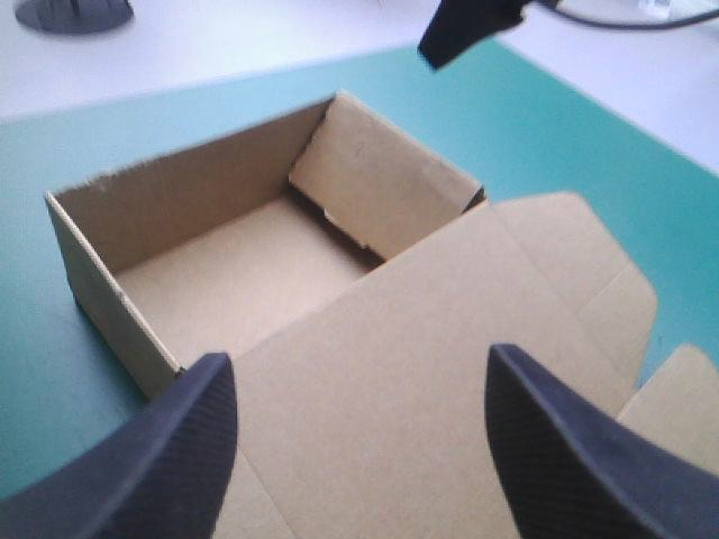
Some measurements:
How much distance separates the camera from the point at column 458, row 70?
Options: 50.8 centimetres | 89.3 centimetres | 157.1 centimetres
89.3 centimetres
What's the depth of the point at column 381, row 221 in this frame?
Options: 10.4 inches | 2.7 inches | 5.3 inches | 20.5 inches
20.5 inches
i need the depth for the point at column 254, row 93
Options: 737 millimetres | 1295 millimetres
737 millimetres
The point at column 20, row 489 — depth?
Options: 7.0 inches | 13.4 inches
13.4 inches
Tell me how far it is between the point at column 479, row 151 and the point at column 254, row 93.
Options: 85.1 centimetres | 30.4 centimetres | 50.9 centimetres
30.4 centimetres
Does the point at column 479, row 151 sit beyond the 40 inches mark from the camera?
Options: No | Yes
No
